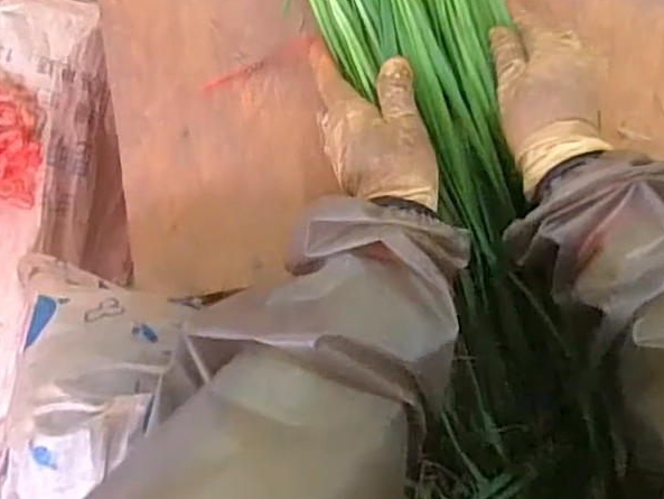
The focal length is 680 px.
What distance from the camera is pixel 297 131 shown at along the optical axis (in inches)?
20.38

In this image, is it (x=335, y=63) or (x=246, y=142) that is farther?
(x=246, y=142)

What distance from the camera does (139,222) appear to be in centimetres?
53.4

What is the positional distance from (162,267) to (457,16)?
28.9 centimetres

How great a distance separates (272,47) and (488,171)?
195mm

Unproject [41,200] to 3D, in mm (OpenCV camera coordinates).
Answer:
(-273, -50, 667)

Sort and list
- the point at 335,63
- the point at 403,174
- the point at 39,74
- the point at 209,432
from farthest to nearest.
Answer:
the point at 39,74
the point at 335,63
the point at 403,174
the point at 209,432

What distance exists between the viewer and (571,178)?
37.3 cm

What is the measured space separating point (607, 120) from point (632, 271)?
18.7 cm

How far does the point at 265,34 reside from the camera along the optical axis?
51.2 cm

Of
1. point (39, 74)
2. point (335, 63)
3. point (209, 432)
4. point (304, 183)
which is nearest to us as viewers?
point (209, 432)

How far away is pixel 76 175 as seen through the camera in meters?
0.700

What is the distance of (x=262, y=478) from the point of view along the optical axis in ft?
1.060

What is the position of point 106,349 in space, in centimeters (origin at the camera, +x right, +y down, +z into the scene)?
(-12.6, 5.4, 40.8)

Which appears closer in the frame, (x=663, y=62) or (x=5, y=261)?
(x=663, y=62)

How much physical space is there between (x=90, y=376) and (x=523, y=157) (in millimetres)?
280

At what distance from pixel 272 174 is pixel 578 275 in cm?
24.4

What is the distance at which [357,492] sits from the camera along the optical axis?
0.332m

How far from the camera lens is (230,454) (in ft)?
1.076

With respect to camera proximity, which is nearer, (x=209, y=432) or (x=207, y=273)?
(x=209, y=432)

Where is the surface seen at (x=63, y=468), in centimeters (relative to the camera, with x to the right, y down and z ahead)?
(-13.8, 11.1, 38.5)

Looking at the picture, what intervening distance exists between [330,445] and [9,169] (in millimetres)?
471

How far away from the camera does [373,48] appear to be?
0.439m
